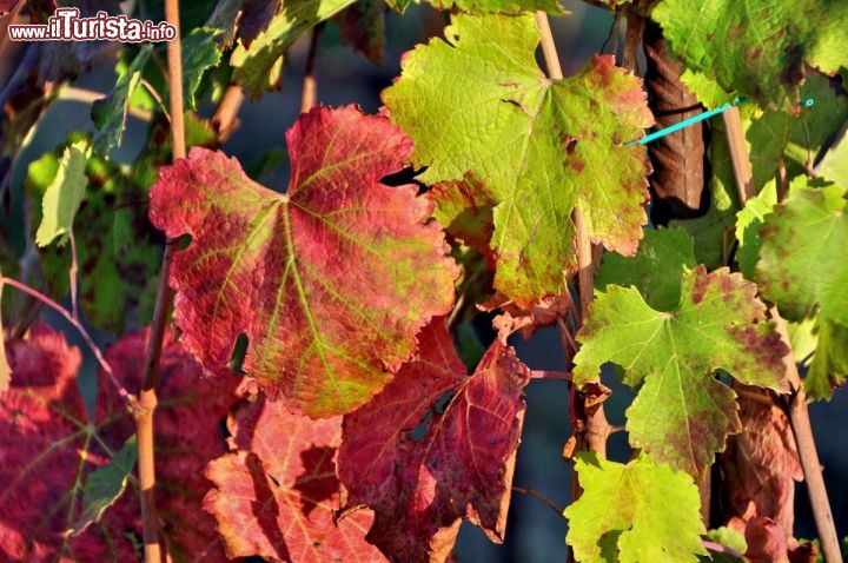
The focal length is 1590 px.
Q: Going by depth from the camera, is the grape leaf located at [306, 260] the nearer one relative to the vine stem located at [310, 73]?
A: Yes
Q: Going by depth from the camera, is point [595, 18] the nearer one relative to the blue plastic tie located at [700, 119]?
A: No
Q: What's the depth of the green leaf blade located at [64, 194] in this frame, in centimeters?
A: 72 centimeters
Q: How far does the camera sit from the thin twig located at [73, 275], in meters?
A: 0.70 meters
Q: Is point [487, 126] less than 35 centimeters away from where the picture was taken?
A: No
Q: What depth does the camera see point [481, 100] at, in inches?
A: 25 inches
